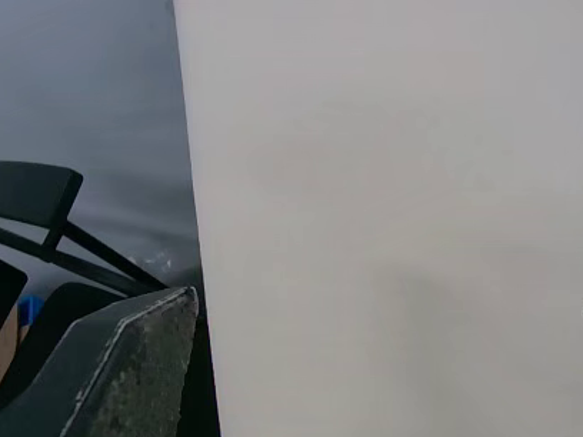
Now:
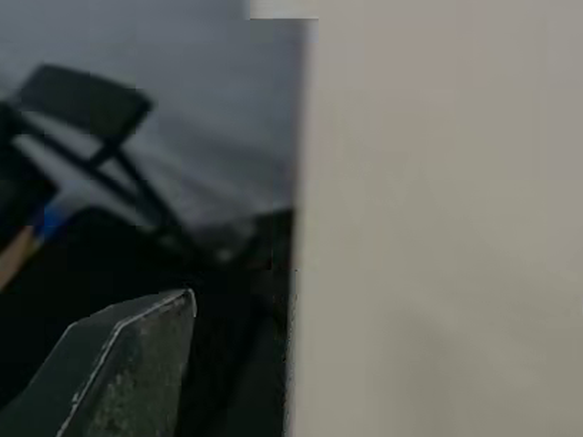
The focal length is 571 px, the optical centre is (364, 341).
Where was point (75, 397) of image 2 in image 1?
on the gripper
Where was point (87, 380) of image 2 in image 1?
on the gripper
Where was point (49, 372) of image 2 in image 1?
on the gripper
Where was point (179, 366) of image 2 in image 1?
on the gripper
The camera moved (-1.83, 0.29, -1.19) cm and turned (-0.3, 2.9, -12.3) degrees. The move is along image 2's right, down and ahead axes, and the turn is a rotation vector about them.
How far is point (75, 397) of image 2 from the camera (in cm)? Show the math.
Same point in image 1: it moves with the camera, so can't triangulate
Estimated depth ≈ 6.2 cm
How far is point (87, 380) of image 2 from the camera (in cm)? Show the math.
Same point in image 1: it moves with the camera, so can't triangulate
Estimated depth ≈ 6.4 cm
